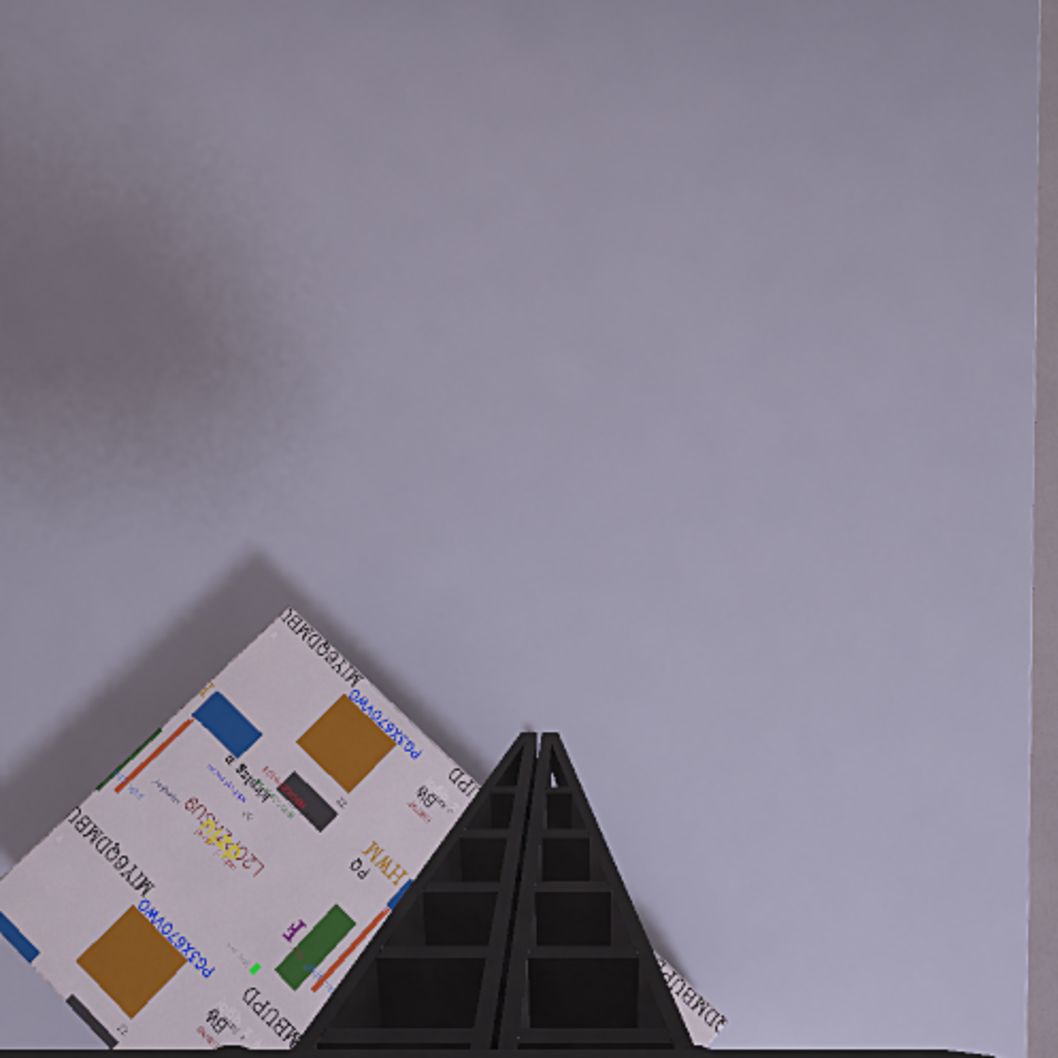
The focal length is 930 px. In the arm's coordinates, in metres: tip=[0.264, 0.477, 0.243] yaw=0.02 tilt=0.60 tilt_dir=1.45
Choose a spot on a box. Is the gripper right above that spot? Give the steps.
Box: pixel (245, 856)
Going straight down, the gripper lands at: (524, 792)
Error right in the image: about -0.081 m
Error up in the image: about -0.020 m
Image right, in the arm's axes = (cos(yaw), sin(yaw)) = (cos(0.02), sin(0.02)) = (1.000, 0.020)
Image up, in the arm's axes = (-sin(yaw), cos(yaw)) = (-0.020, 1.000)
Move = error right * image right + error up * image up = -0.081 * (1.000, 0.020) + (-0.020) * (-0.020, 1.000) = (-0.081, -0.022) m
Goal = tip + move = (0.264, 0.477) + (-0.081, -0.022) = (0.183, 0.455) m
Distance to move = sqrt((-0.081)^2 + (-0.022)^2) = 0.084 m
Lined up (within 0.02 m)? 0.084 >= 0.02, so no
